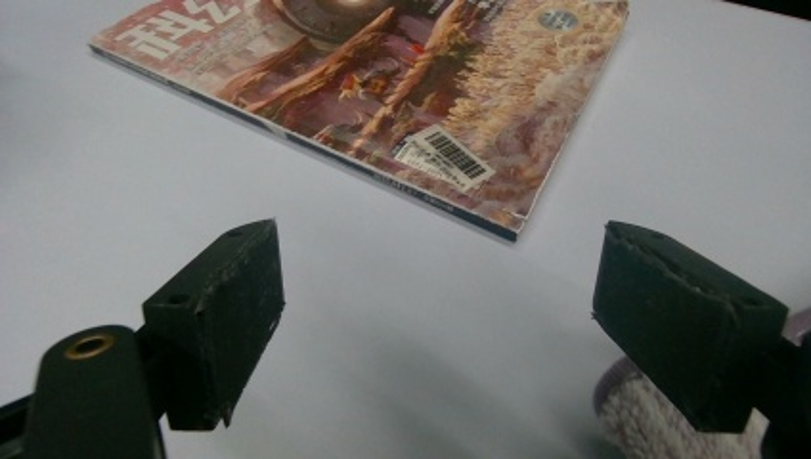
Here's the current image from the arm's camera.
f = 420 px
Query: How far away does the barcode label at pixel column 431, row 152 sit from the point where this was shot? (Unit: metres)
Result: In camera coordinates, the barcode label at pixel column 431, row 152 has a depth of 0.183 metres.
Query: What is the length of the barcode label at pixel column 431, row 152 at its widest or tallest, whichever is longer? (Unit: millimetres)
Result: In the real world, the longest dimension of the barcode label at pixel column 431, row 152 is about 41 millimetres.
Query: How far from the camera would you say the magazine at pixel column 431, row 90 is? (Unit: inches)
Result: From the lens, the magazine at pixel column 431, row 90 is about 8.3 inches away.
